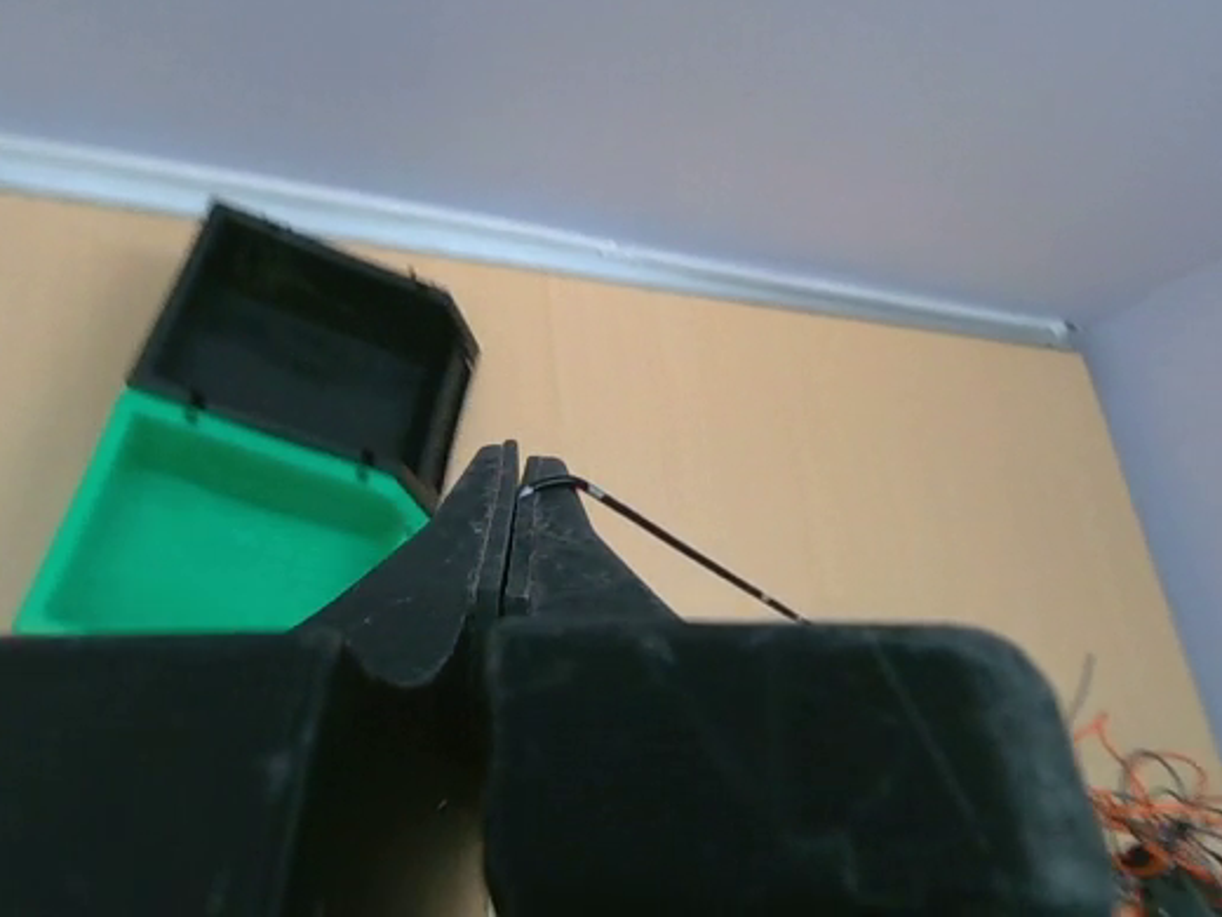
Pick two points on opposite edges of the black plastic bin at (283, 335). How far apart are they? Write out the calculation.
Physical size ~ 17.7 cm
Opposite edges: (173, 291), (460, 409)
Size in pixels = sqrt((460 - 173)**2 + (409 - 291)**2) = 310 px
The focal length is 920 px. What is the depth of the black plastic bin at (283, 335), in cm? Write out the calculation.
Distance from the camera = focal length * physical size / size in pixels = 920 * 17.7 / 310 = 52.5 cm
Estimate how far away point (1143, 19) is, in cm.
54.1
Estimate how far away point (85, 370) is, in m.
0.52
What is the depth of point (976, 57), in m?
0.56
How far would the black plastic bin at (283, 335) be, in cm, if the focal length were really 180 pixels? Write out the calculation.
Distance from the camera = focal length * physical size / size in pixels = 180 * 17.7 / 310 = 10.3 cm
